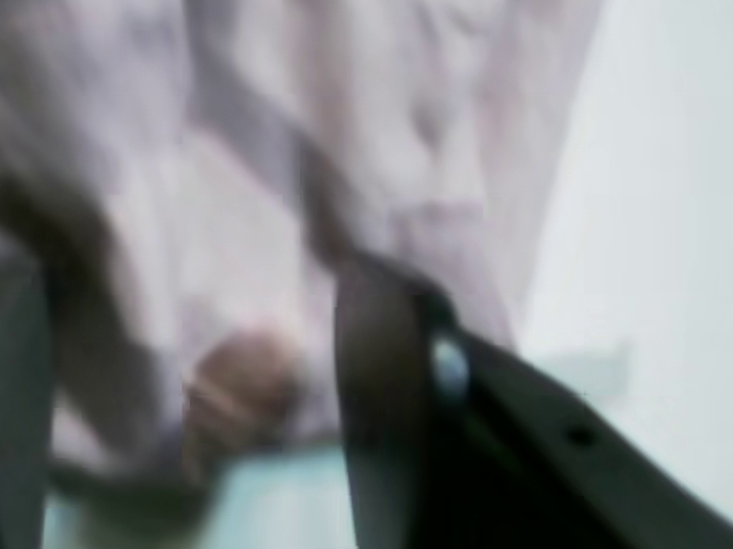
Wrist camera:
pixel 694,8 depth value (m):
0.18
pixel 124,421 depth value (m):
0.12
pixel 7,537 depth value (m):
0.08
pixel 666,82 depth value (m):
0.18
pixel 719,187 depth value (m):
0.20
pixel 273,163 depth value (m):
0.13
